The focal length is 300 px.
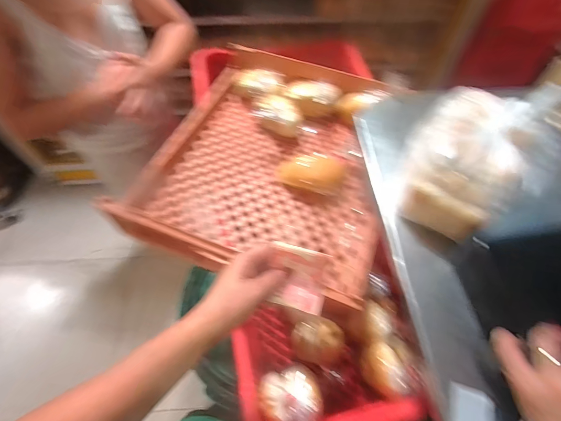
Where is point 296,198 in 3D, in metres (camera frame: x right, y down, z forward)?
(0.036, -0.026, 0.664)

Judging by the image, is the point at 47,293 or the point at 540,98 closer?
the point at 540,98

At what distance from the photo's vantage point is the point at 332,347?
0.606 m

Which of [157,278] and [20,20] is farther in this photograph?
[157,278]

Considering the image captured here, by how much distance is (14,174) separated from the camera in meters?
1.287

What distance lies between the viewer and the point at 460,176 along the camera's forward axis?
432mm

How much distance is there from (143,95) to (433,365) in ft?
2.311

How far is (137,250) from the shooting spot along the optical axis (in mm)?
1299

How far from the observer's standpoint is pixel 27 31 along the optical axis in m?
0.524

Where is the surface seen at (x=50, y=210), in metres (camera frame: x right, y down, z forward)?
(-1.092, -0.001, 1.413)

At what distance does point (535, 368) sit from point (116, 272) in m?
1.380

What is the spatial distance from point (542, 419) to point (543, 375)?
0.039m

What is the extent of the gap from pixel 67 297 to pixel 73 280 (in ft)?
0.232

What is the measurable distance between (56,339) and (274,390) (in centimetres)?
109.8

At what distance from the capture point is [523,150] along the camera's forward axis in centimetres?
43.1

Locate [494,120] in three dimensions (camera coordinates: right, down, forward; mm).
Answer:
(324, -137, 453)

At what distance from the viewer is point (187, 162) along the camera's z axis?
0.708 meters

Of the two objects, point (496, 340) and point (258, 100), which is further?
point (258, 100)

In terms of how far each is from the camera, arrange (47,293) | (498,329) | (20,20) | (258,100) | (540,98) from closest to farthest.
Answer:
1. (498,329)
2. (540,98)
3. (20,20)
4. (258,100)
5. (47,293)

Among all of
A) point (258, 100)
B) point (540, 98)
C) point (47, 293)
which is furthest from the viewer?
point (47, 293)

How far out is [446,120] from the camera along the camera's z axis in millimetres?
463

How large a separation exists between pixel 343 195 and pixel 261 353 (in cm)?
39.7

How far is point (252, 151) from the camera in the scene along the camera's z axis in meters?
0.730
